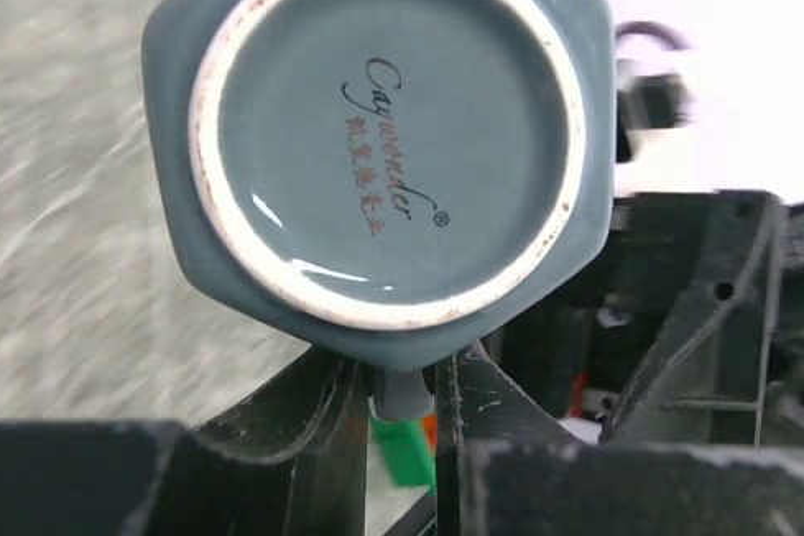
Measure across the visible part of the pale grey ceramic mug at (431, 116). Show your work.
True span ≈ 5.2 cm
Endpoints: (148, 116), (614, 116)
Apparent span = 614 - 148 = 466 px
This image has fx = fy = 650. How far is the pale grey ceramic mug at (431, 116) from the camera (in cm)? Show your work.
Depth = focal length × true span / apparent span = 650 × 5.2 / 466 = 7.3 cm
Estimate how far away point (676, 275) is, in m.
0.251
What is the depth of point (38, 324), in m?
0.409
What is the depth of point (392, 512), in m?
0.594
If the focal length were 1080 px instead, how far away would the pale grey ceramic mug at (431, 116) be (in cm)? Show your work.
Depth = focal length × true span / apparent span = 1080 × 5.2 / 466 = 12.1 cm
